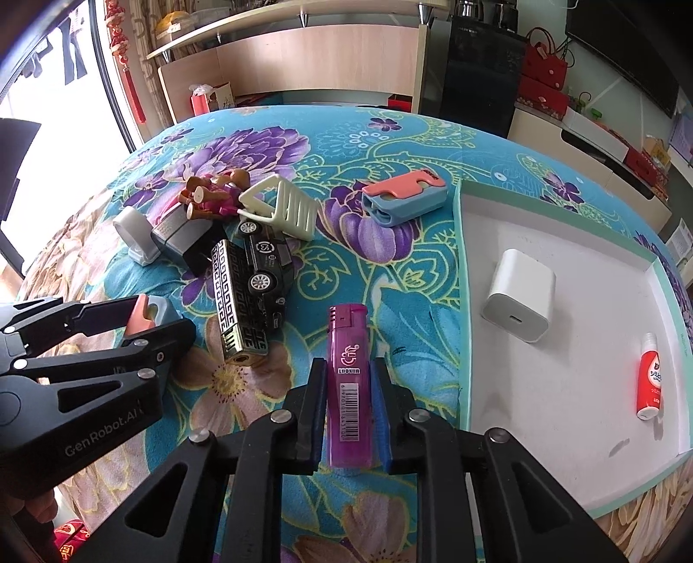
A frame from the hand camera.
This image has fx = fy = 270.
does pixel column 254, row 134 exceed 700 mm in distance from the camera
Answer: No.
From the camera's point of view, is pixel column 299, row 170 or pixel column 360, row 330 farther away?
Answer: Pixel column 299, row 170.
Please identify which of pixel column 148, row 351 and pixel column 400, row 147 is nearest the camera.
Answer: Pixel column 148, row 351.
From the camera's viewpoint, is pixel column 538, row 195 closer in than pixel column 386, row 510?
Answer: No.
